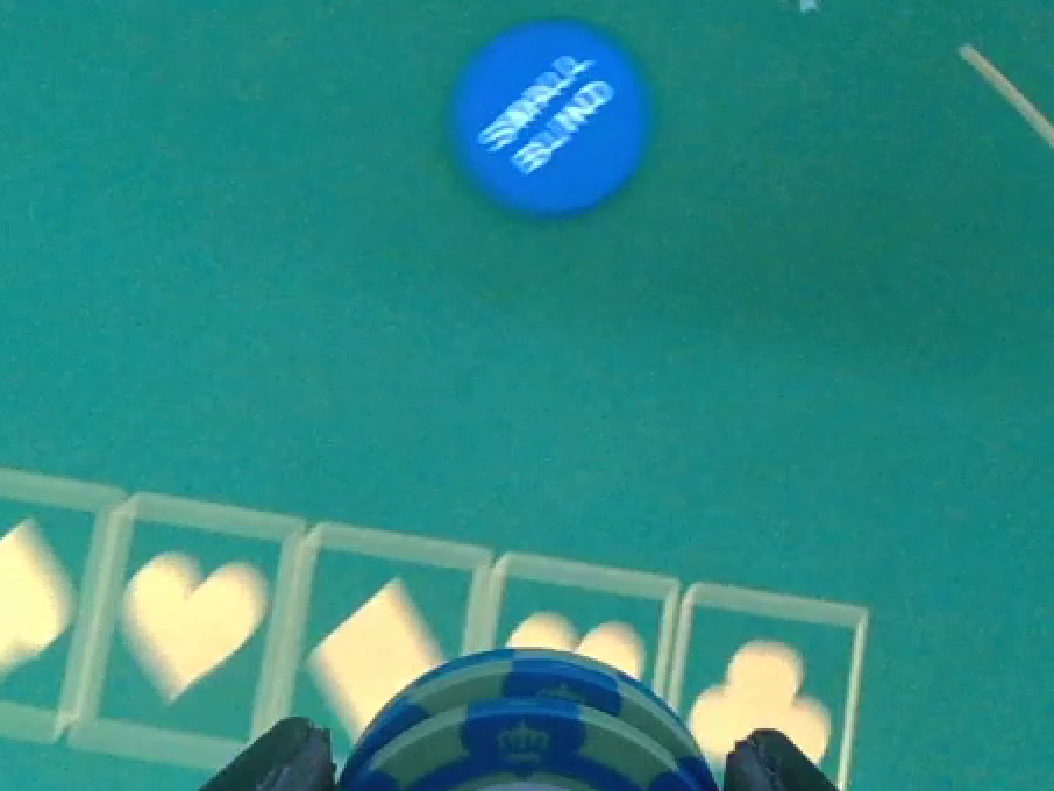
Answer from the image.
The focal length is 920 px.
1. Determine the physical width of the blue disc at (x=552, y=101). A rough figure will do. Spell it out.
Five centimetres.
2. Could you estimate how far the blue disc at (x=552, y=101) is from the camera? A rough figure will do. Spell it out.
Twenty-two centimetres.
